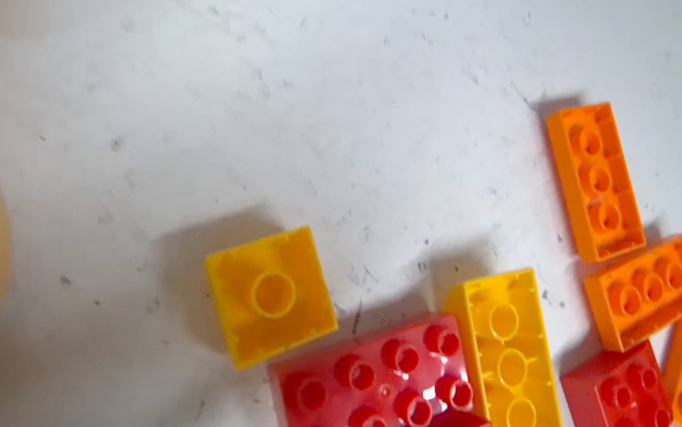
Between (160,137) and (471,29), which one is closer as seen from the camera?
(160,137)

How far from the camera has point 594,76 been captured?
0.769ft

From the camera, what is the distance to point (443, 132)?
0.662 ft

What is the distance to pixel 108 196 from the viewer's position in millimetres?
160

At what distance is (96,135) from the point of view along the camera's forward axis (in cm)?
16.1

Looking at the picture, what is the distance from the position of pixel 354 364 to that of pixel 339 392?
10mm

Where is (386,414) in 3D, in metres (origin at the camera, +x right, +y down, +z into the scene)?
(0.015, 0.061, 0.160)

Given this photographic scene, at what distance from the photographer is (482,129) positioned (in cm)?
20.8

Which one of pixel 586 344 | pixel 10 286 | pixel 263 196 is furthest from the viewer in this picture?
pixel 586 344

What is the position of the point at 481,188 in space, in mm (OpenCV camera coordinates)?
(60, -10, 204)

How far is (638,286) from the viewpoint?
0.212 m

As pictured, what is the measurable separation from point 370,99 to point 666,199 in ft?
0.546

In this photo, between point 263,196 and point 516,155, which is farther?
point 516,155

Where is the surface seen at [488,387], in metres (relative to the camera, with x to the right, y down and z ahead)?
(0.055, 0.060, 0.178)

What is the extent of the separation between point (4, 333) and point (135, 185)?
5.1 cm

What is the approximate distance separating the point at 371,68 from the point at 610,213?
0.124m

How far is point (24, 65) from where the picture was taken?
15.8 centimetres

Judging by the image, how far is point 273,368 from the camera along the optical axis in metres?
0.160

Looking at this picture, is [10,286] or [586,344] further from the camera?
[586,344]

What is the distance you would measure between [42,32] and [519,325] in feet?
0.602

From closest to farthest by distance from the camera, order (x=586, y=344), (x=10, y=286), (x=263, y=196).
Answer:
(x=10, y=286)
(x=263, y=196)
(x=586, y=344)

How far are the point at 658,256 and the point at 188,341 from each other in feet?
0.683

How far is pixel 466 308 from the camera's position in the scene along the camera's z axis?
170 mm
